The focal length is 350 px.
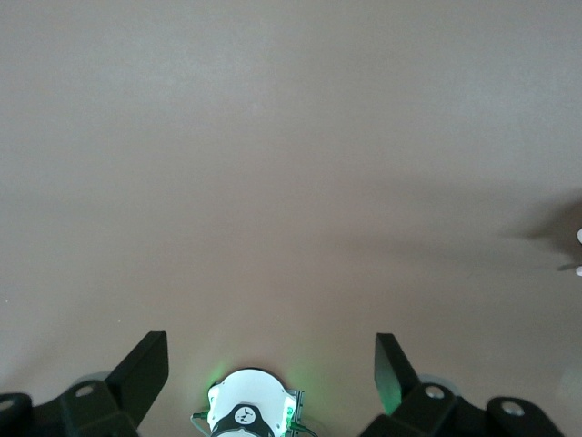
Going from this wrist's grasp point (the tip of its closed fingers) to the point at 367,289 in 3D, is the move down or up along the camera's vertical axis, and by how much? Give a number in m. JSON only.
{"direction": "down", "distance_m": 0.063}

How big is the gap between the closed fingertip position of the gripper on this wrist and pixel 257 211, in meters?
0.469

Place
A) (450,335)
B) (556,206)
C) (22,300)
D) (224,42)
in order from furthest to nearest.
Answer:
(22,300) > (450,335) > (556,206) > (224,42)

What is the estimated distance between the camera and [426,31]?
528 millimetres

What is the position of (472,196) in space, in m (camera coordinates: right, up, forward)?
(0.302, 0.044, 0.592)

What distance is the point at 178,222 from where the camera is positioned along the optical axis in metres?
0.639

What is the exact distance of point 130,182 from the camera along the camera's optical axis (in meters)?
0.625

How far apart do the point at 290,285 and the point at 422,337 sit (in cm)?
27.2

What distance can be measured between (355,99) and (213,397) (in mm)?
623

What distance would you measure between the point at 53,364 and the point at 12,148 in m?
0.454

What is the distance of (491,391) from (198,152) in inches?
28.44

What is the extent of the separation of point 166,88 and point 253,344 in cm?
49.6

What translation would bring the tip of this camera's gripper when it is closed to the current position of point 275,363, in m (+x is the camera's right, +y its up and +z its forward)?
(-0.025, -0.223, 0.545)

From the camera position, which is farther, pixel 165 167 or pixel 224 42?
pixel 165 167

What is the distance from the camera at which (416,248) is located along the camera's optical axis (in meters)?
0.624

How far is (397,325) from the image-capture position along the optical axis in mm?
667

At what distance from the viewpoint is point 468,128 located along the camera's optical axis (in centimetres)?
56.3

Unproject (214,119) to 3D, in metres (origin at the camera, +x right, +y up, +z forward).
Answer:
(-0.132, 0.170, 0.584)

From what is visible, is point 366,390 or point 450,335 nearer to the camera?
point 450,335

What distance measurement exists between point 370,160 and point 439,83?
0.157 meters

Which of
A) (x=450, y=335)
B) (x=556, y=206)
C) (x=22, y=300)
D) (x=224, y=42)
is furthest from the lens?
(x=22, y=300)

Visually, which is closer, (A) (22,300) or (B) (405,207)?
(B) (405,207)

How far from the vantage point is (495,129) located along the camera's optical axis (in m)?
0.560

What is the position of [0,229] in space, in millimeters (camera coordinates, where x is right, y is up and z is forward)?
(-561, -14, 669)

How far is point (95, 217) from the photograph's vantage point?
0.648 m

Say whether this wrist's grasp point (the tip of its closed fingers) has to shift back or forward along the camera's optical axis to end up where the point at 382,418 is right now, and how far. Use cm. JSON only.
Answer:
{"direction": "back", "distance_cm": 7.6}

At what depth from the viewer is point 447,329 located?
0.662 meters
